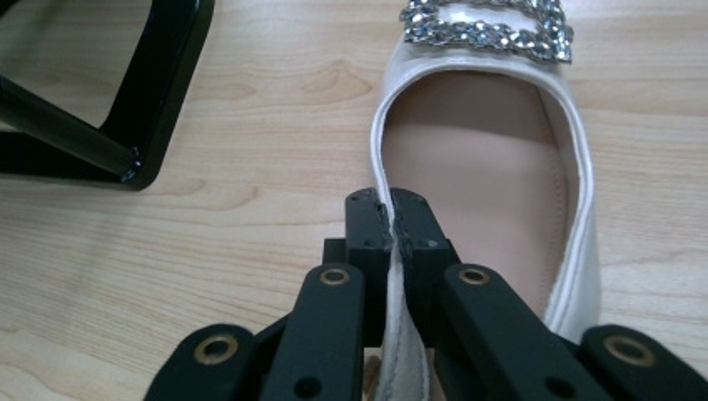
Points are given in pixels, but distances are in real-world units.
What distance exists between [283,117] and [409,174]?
7.7 centimetres

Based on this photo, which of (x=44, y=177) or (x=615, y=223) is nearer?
(x=615, y=223)

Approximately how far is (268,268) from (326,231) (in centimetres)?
3.2

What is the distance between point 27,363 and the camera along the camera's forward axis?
185 mm

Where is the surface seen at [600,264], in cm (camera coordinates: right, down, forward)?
(9.0, 2.4, 13.2)

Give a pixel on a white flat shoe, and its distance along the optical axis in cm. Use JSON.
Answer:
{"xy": [491, 157], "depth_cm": 15.1}

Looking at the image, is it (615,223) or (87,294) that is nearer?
(615,223)

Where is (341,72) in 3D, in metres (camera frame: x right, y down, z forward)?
(-0.006, -0.067, 0.192)

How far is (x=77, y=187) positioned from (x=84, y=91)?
0.074m

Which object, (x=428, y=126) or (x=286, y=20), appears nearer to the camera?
(x=428, y=126)

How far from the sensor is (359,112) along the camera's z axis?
0.593 feet

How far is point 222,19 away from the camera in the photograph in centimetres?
23.2

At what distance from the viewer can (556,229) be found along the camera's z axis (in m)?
0.133

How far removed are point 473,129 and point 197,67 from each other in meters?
0.169

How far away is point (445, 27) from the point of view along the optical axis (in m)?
0.129

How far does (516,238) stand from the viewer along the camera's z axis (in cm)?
14.1

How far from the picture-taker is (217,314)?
0.544ft

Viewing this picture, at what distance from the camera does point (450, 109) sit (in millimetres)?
165
